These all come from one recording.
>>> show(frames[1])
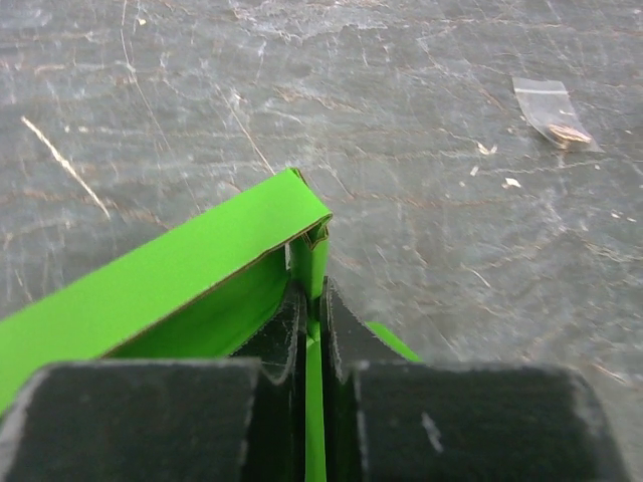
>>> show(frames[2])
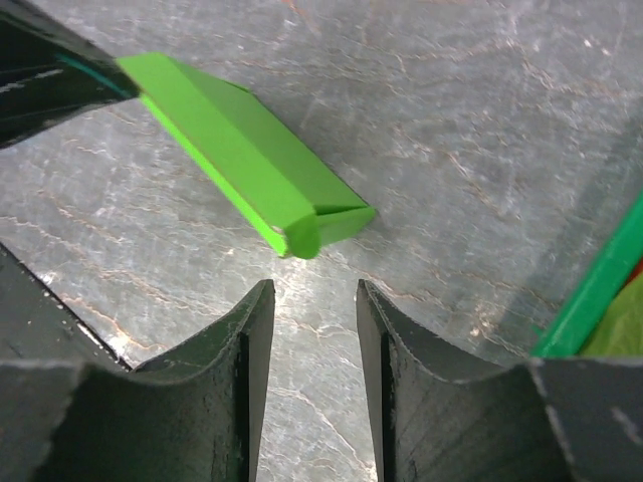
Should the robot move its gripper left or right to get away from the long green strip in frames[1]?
right
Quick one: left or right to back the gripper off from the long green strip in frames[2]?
left
